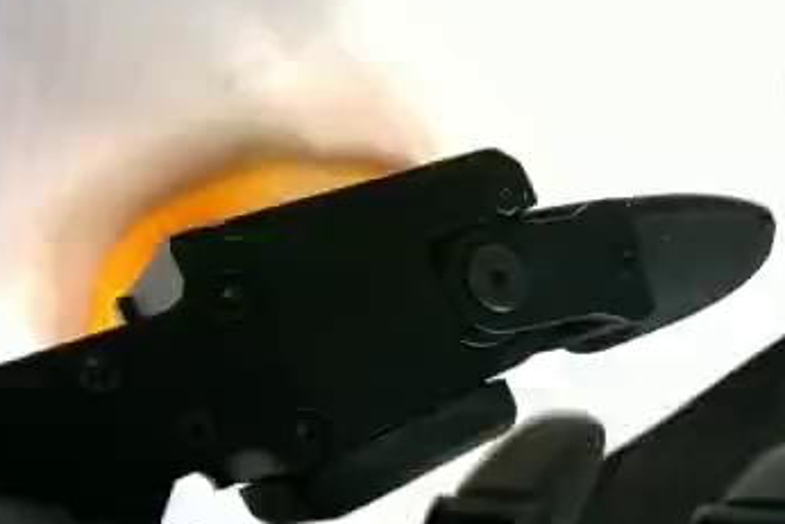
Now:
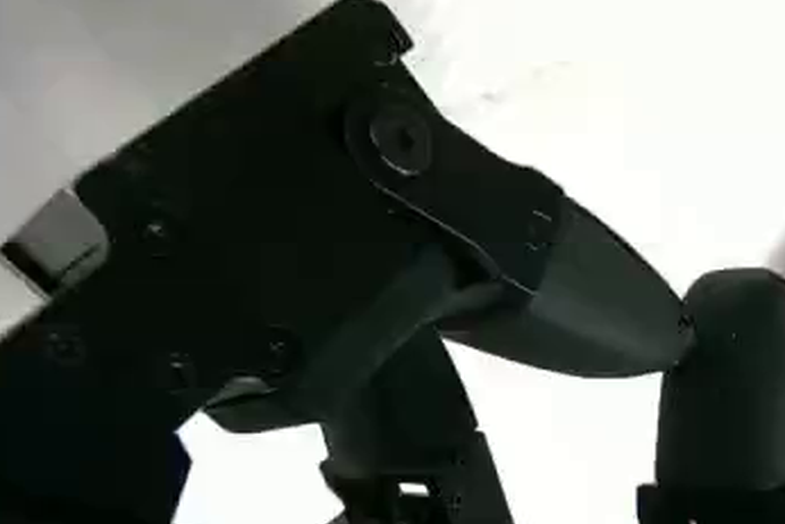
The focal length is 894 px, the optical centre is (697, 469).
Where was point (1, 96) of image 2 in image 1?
out of view
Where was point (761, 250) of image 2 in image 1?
out of view
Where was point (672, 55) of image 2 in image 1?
out of view
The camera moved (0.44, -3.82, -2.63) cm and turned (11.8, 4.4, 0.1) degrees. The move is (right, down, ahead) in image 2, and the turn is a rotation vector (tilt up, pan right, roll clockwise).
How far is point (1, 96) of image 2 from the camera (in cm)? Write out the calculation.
In image 1: out of view, so can't triangulate
Depth by eye ≈ 12.7 cm
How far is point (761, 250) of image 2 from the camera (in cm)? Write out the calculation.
In image 1: out of view, so can't triangulate
Depth by eye ≈ 28.7 cm
